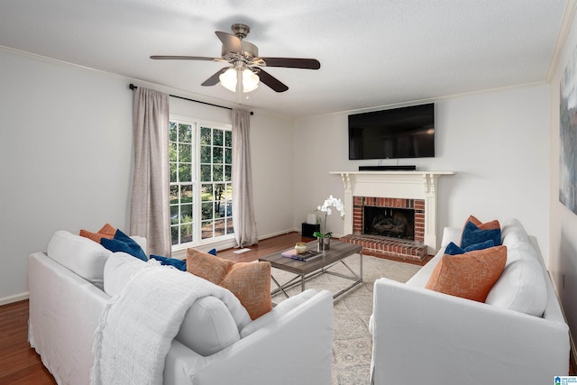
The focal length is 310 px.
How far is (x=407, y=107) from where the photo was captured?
17.1 ft

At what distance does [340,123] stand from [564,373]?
5297 mm

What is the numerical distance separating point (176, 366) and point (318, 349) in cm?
75

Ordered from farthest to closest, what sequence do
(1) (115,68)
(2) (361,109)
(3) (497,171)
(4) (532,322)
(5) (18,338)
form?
1. (2) (361,109)
2. (3) (497,171)
3. (1) (115,68)
4. (5) (18,338)
5. (4) (532,322)

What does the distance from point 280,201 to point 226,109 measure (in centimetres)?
221

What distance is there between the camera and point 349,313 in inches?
114

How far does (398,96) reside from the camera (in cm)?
484

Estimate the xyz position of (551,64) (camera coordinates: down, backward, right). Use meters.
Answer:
(-1.43, -3.48, 2.94)

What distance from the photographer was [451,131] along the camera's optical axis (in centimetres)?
492

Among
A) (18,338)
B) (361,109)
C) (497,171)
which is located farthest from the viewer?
(361,109)

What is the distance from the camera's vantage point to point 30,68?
10.6 feet

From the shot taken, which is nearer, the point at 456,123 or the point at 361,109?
the point at 456,123

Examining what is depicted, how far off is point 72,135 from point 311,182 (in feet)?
14.1

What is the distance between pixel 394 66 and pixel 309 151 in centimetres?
322

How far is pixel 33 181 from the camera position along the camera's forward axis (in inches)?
129

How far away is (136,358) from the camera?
112 centimetres

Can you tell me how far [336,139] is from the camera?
6215 millimetres

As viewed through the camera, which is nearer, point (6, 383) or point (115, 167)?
point (6, 383)

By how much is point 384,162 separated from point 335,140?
111 centimetres

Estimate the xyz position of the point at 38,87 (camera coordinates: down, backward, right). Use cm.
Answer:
(-112, -330, -266)

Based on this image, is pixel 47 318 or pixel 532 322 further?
pixel 47 318

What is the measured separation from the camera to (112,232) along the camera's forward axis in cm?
262

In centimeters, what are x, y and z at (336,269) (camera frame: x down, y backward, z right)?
(104, -420, 65)
